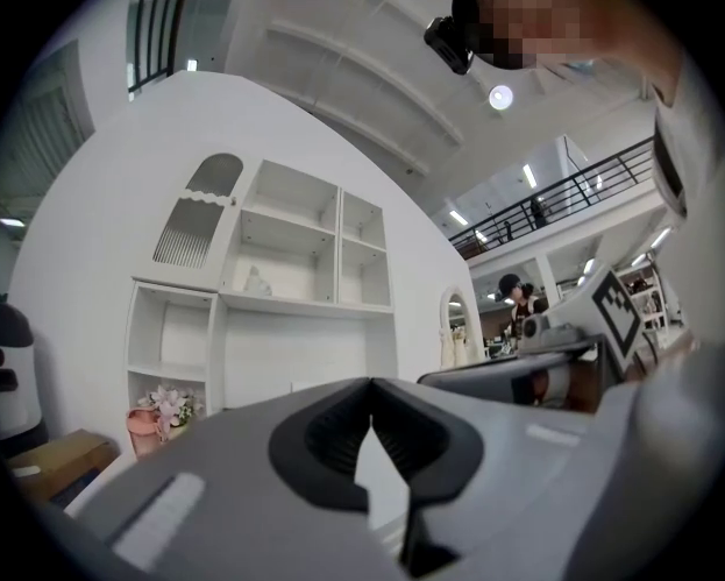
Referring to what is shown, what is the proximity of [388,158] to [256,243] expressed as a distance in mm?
4773

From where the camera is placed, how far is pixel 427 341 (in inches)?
50.76

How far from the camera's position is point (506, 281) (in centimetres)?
121.1

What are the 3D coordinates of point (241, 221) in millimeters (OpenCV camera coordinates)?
(-487, -276, 601)

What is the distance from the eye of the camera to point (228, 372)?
578mm

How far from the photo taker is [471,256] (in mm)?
3950

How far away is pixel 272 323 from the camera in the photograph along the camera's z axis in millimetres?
733

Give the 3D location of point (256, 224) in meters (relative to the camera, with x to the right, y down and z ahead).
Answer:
(-0.432, -0.270, 0.630)

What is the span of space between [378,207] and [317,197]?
0.37 metres

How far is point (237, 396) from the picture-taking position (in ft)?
1.86

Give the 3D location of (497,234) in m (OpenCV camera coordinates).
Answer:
(3.494, -1.451, 3.765)

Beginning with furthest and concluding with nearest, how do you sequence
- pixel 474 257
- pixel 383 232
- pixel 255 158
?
pixel 474 257, pixel 383 232, pixel 255 158

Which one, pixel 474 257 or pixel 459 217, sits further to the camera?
pixel 459 217

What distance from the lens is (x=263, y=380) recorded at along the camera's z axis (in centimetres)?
64.5

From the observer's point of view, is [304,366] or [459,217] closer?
[304,366]

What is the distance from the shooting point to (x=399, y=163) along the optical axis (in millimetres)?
4145

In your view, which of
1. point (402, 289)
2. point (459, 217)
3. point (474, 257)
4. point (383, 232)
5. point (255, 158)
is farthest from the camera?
point (459, 217)

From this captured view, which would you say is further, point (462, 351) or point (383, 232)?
point (462, 351)

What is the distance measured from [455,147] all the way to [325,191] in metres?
5.02

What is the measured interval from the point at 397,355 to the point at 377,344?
142 millimetres

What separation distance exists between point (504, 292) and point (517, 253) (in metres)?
2.71

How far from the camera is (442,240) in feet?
6.58

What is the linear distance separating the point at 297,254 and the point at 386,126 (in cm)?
450.3
